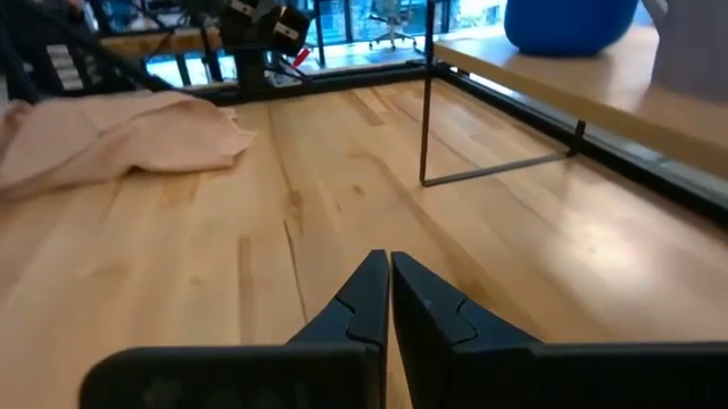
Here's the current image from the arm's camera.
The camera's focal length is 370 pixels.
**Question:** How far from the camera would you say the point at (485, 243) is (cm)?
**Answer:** Roughly 32.0 centimetres.

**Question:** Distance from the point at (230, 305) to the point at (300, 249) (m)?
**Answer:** roughly 0.076 metres

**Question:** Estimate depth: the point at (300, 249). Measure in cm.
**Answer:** Its depth is about 32.6 centimetres.

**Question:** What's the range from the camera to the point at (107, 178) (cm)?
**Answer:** Somewhere near 44.5 centimetres.

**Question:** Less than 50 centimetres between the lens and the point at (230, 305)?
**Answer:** Yes.

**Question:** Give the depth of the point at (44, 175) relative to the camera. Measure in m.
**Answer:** Approximately 0.416 metres.

